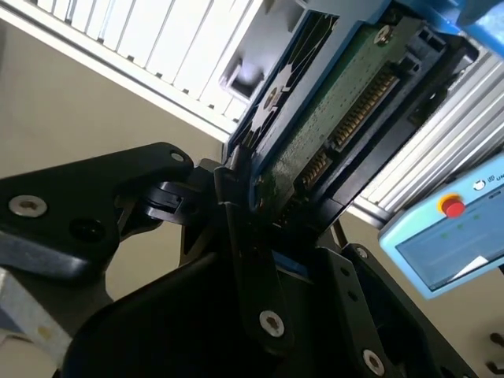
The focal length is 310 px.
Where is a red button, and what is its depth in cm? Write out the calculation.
Location: (452, 206)
Endpoints: (445, 200), (460, 215)
Apparent size = √((460 - 445)² + (215 - 200)²) = 21 px
Physical size ≈ 3.0 cm
Distance = focal length · physical size / apparent size = 310 · 3.0 / 21 = 44.3 cm
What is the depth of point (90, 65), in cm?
41.2
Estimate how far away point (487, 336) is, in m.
2.06
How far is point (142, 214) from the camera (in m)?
0.10
